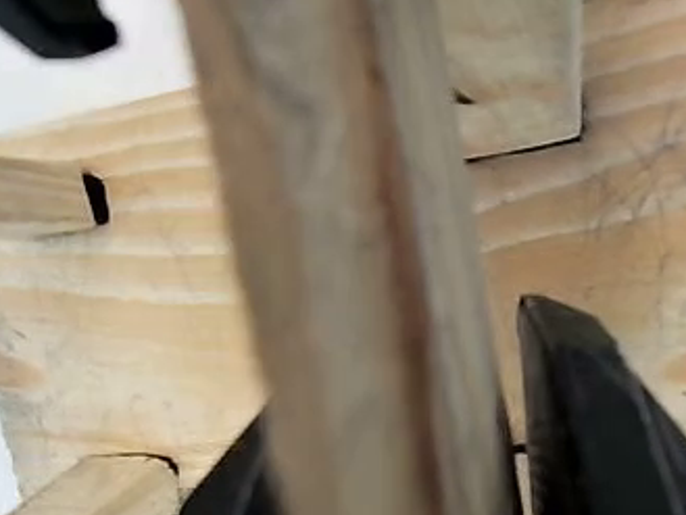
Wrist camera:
<question>Which has the larger depth value, the crossbar at [328, 228] or point [59, 7]?</question>
<answer>point [59, 7]</answer>
<question>What distance is point [609, 71] from the camera at? Use mm. No need to be exact. Leave out the unit.</question>
<answer>130</answer>
<question>Need depth of point [117, 470] from the camera. Use mm. No need to be exact. Leave out the unit.</question>
<answer>192</answer>
<question>distance camera point [63, 353]
Use mm. No need to be exact. Leave out the unit.</question>
<answer>205</answer>
<question>Any idea how far point [609, 71] is from the crossbar at [328, 228]? Use mm. No need to be exact. Leave out the unit.</question>
<answer>110</answer>
<question>Is the camera more than 83 millimetres away from point [109, 236]? Answer yes or no.</question>
<answer>Yes</answer>
<question>What's nearer the camera in this picture, point [666, 32] or point [88, 478]?</question>
<answer>point [666, 32]</answer>
